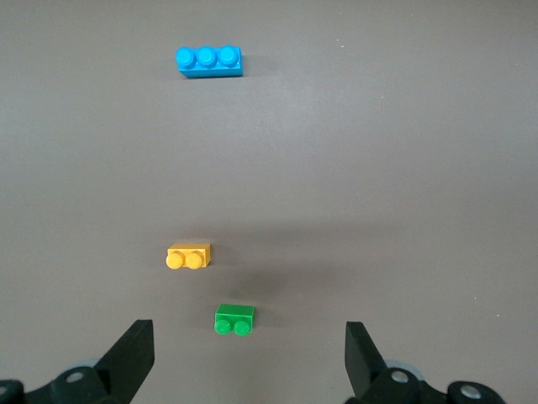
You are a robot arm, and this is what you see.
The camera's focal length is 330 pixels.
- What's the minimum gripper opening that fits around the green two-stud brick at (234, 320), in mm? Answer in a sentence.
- The physical width of the green two-stud brick at (234, 320) comes out to 65 mm.
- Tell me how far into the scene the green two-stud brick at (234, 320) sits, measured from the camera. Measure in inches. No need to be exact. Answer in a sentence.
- Measured from the camera, the green two-stud brick at (234, 320) is 21 in away.
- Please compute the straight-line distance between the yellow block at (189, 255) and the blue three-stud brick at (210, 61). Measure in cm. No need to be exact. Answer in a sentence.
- In the real scene, the yellow block at (189, 255) and the blue three-stud brick at (210, 61) are separated by 30 cm, point to point.
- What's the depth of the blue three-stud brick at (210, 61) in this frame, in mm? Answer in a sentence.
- Along the camera's viewing axis, the blue three-stud brick at (210, 61) is 474 mm out.
